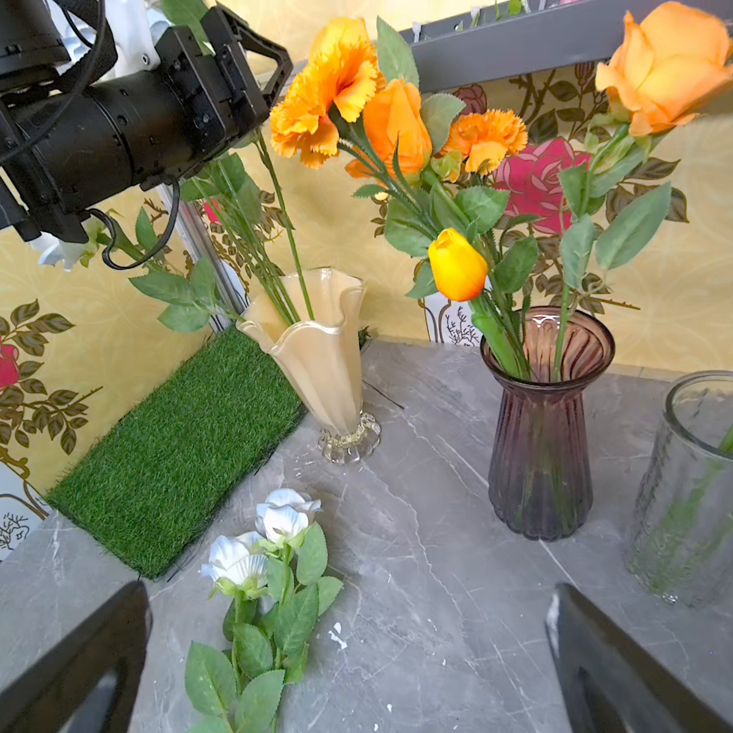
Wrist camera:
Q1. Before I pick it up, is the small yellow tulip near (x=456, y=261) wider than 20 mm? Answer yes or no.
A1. Yes.

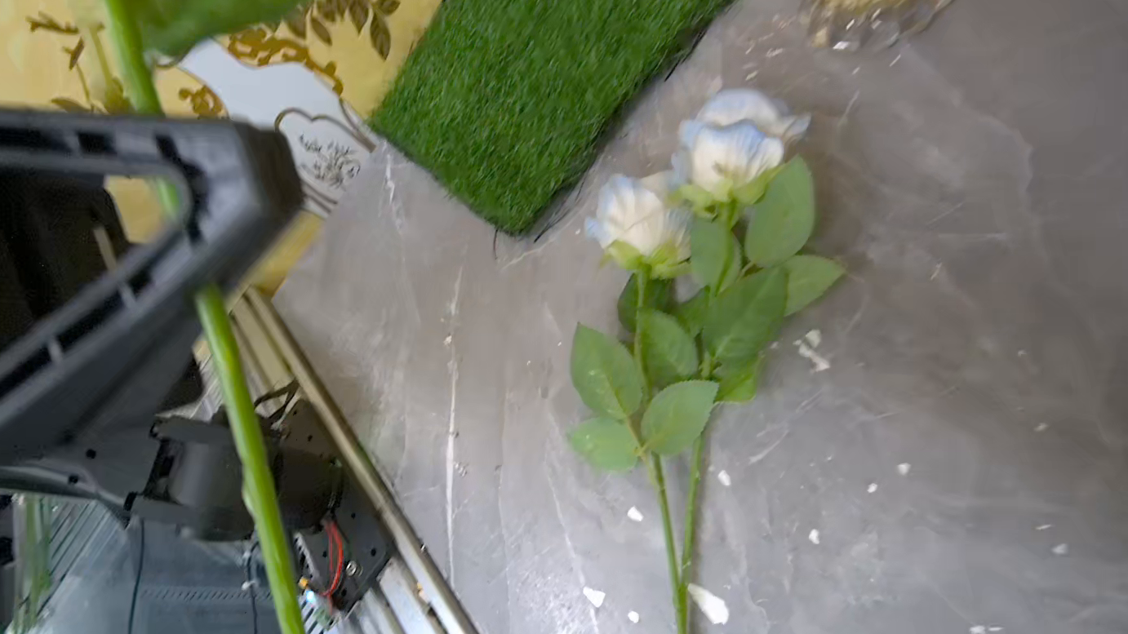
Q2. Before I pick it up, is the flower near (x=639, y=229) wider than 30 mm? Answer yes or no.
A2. Yes.

